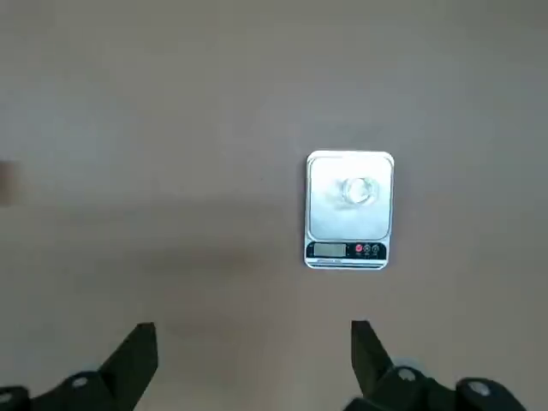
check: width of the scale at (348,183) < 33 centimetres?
yes
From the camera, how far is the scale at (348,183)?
Its depth is about 55.1 centimetres.
